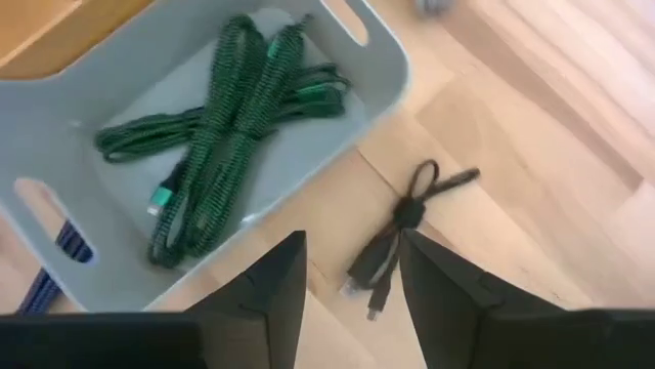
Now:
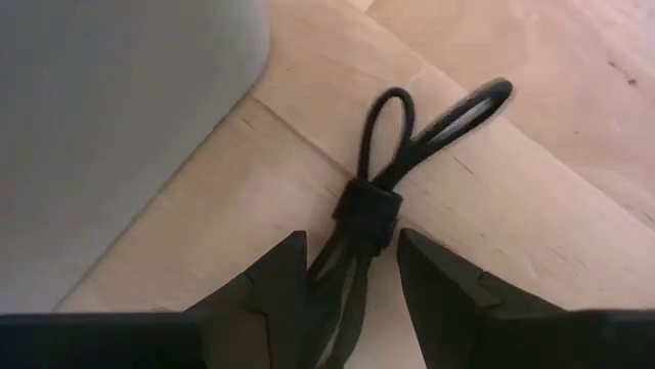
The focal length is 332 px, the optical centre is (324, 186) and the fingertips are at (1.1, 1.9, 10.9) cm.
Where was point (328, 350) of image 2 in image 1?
[380, 271]
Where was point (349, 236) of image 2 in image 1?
[399, 221]
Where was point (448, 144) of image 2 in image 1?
[450, 188]
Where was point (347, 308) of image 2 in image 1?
[394, 256]
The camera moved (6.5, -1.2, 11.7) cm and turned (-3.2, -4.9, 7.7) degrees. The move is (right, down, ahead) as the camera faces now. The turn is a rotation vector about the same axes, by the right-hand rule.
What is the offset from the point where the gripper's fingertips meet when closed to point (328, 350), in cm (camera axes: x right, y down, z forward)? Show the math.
In image 1: (380, 271)
Lens distortion: small
Corrected for the turn = (380, 271) rotated by (3.2, 4.9, -7.7) degrees = (419, 243)
Shift in y = 243 - 350 = -107 px
Pixels from centre = 243 - 186 = 57 px
Depth = (focal length · move down - pixels from centre · move ahead) / shift = (332 · (-1.2) - 57 · 11.7) / (-107) = (-398.4 - 666.9) / (-107) = -1065.3 / (-107) = 10.0 cm
Right of the camera = (x - centre x) · depth / focal length = (328 - 324) · 10.0 / 332 = 0.1 cm
Down from the camera = (y - centre y) · depth / focal length = (350 - 186) · 10.0 / 332 = 4.9 cm
From the fingertips = (right, down, depth) - fingertips = (0.1, 4.9, 10.0) - (1.1, 1.9, 10.9) = (-1.0, 3.0, -0.9) cm
Is that point where the fingertips would close? no
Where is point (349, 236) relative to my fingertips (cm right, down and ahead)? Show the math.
In image 1: (399, 221)
Lens distortion: small
Corrected for the turn = (399, 221) rotated by (3.2, 4.9, -7.7) degrees = (432, 191)
Shift in x = 432 - 349 = 83 px
Pixels from centre = 432 - 324 = 108 px
Depth = (focal length · move right - pixels from centre · move ahead) / shift = (332 · 6.5 - 108 · 11.7) / 83 = (2158 - 1263.6) / 83 = 894.4 / 83 = 10.8 cm
Right of the camera = (x - centre x) · depth / focal length = (349 - 324) · 10.8 / 332 = 0.8 cm
Down from the camera = (y - centre y) · depth / focal length = (236 - 186) · 10.8 / 332 = 1.6 cm
From the fingertips = (right, down, depth) - fingertips = (0.8, 1.6, 10.8) - (1.1, 1.9, 10.9) = (-0.3, -0.3, -0.1) cm
Is that point where the fingertips would close? yes
